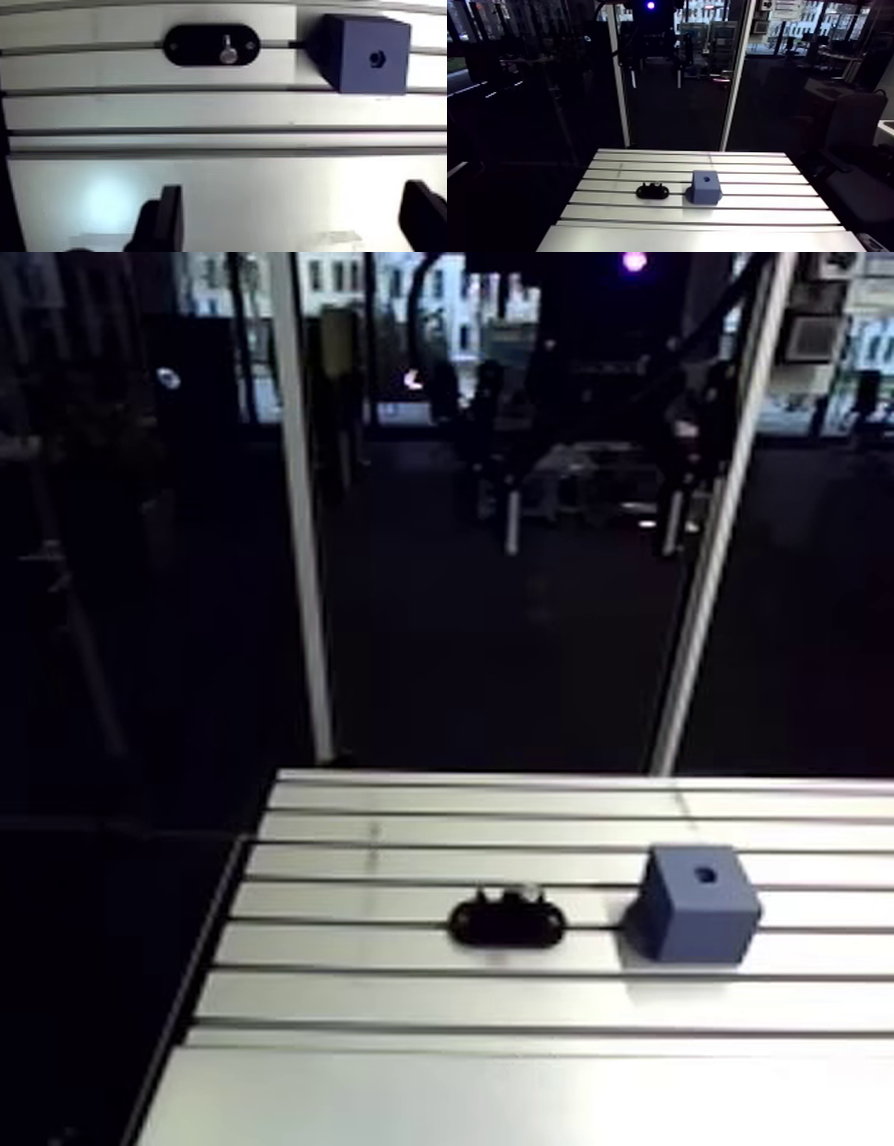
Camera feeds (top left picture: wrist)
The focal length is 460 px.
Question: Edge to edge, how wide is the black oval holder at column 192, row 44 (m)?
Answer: Roughly 0.045 meters.

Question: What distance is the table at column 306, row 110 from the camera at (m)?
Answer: Looks like 0.521 meters.

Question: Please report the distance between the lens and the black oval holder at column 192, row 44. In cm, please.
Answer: It's 47.8 centimeters away.

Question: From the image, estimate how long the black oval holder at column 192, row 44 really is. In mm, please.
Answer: It measures roughly 107 millimeters.

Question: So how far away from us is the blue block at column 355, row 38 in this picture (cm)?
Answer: I'd estimate 42.1 centimeters.

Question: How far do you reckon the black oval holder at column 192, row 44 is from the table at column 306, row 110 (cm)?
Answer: 15.4 centimeters or so.

